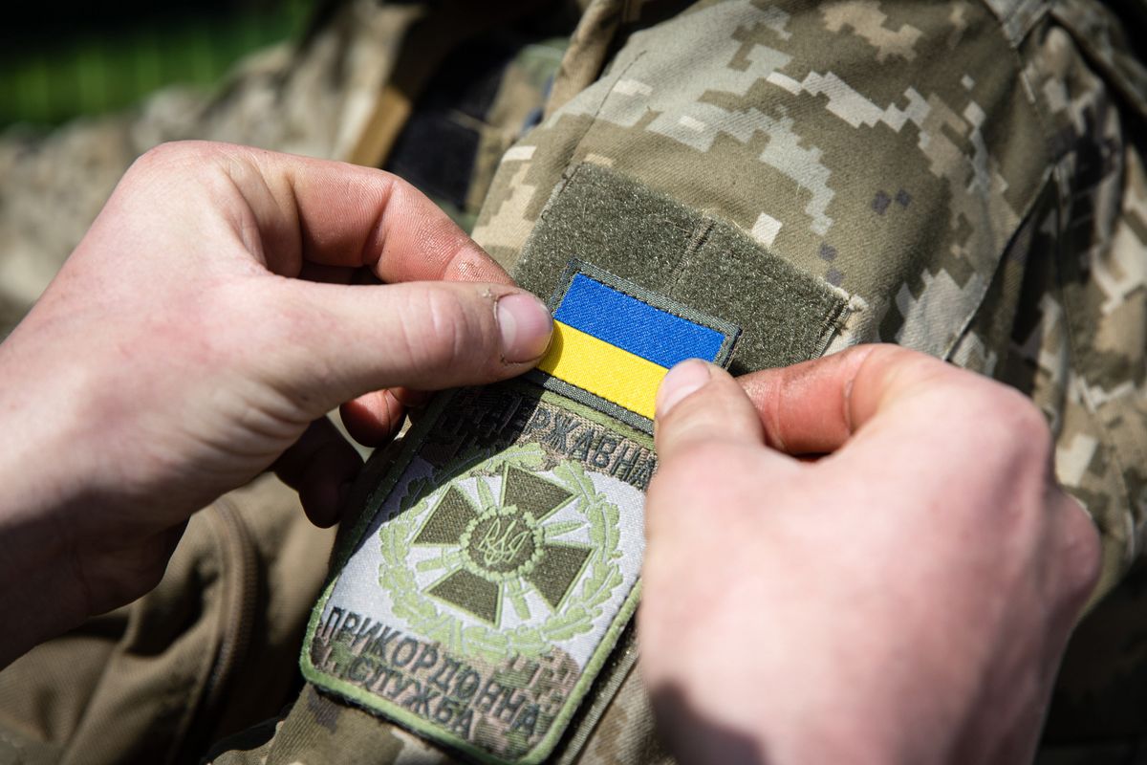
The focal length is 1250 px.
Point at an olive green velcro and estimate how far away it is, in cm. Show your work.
Pixel: (683, 264)
Edge pixels: (546, 207), (835, 328)
Size in pixels = sqrt((835 - 546)^2 + (328 - 207)^2) = 313 px
Physical size: about 8.2 cm
Distance = focal length * physical size / size in pixels = 1250 * 8.2 / 313 = 32.7 cm
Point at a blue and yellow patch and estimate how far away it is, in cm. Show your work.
Pixel: (624, 342)
Edge pixels: (552, 342), (732, 346)
Size in pixels = sqrt((732 - 552)^2 + (346 - 342)^2) = 180 px
Physical size: about 4.6 cm
Distance = focal length * physical size / size in pixels = 1250 * 4.6 / 180 = 31.9 cm
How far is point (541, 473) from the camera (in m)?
0.310
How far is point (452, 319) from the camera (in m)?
0.305
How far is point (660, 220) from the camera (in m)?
0.328
